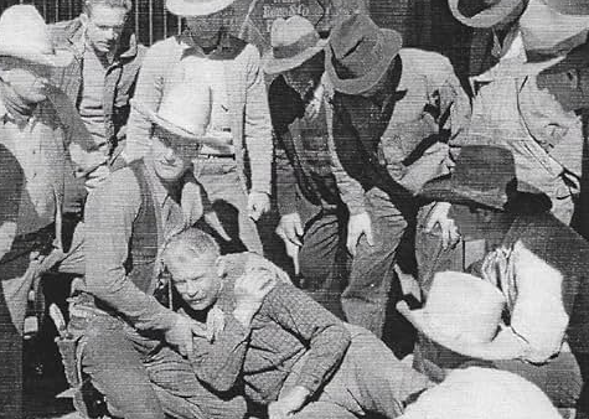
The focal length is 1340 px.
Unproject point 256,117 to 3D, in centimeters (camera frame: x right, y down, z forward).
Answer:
(-19, -46, 675)

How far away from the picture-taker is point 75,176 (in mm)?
6774

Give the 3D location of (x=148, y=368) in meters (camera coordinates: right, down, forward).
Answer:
(-0.64, 0.70, 5.88)

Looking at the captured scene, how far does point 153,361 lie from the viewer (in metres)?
5.90

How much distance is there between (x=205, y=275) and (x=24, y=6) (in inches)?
69.3

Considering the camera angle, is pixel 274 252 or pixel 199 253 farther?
pixel 274 252

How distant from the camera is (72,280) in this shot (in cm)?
718

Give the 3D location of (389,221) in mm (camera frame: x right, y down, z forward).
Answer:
(463, 58, 6563)

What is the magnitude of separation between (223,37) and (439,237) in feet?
5.54

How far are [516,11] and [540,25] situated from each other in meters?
0.24

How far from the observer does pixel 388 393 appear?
555cm

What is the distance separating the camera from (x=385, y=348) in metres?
5.86

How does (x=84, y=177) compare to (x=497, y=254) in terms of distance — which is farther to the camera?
(x=84, y=177)

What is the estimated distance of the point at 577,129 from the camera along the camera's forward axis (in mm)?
5740

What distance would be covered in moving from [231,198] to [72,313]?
3.95 ft

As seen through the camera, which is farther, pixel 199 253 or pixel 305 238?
pixel 305 238

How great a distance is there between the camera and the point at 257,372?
5842 mm

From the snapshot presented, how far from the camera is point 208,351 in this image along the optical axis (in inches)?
228

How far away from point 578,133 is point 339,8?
4.86 meters

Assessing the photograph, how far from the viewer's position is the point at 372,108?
660 centimetres

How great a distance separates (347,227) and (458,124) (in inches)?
32.0
